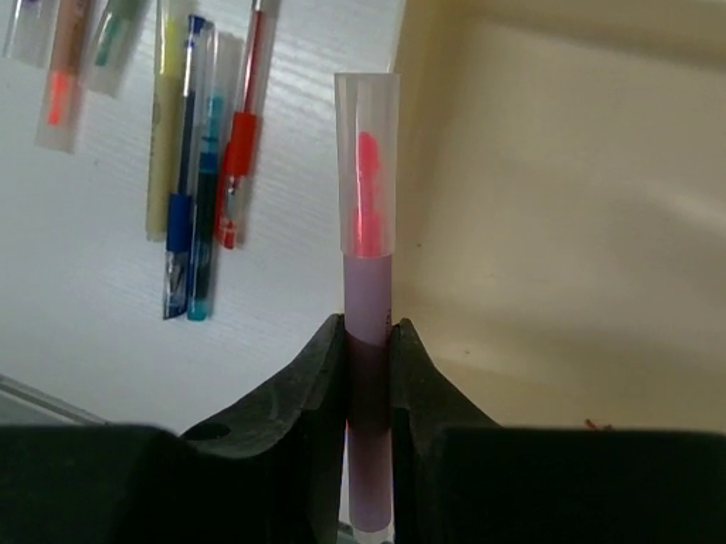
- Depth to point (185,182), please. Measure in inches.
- 10.9 inches
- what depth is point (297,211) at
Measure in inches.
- 10.7 inches
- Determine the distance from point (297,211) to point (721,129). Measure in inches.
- 7.5 inches
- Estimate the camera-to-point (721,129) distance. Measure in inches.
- 8.8 inches
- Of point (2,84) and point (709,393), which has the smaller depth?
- point (709,393)
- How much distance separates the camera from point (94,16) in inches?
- 10.7 inches
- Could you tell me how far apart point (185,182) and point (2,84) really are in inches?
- 4.4 inches
